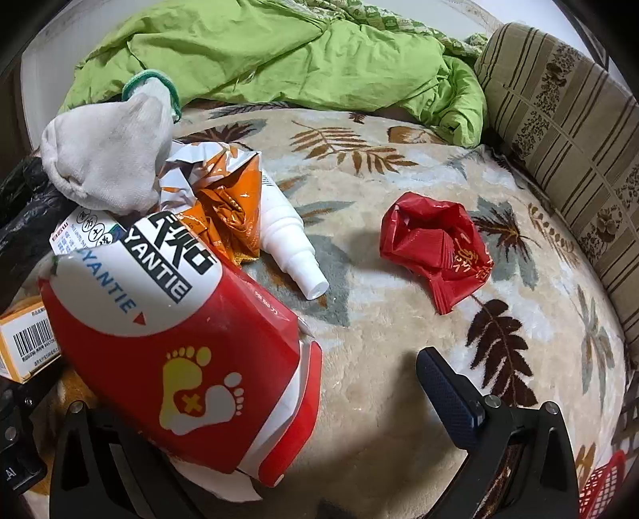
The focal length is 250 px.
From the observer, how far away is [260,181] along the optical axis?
11.0 cm

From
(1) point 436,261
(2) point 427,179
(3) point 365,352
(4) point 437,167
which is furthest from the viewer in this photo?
(4) point 437,167

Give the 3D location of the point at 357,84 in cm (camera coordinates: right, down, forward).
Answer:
(7.8, -35.5, 34.8)

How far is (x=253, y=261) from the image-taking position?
0.452 feet

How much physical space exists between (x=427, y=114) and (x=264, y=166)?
47.2 centimetres

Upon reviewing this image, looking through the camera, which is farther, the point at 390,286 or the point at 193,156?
the point at 390,286

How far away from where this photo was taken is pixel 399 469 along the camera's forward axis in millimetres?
74

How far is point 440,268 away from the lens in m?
0.135

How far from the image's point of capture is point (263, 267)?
0.136 metres

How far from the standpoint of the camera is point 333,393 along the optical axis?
96 mm

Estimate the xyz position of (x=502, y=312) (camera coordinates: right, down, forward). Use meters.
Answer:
(0.131, 0.026, 0.134)

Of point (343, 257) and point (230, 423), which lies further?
point (343, 257)

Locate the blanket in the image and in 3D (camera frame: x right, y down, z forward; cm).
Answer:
(399, 359), at (4.1, 4.1, 10.9)

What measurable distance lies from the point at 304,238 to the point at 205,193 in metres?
0.056

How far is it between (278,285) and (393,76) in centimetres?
46.9

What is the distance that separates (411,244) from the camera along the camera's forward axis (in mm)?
123

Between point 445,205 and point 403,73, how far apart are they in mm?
424

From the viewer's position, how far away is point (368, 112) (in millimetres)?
401
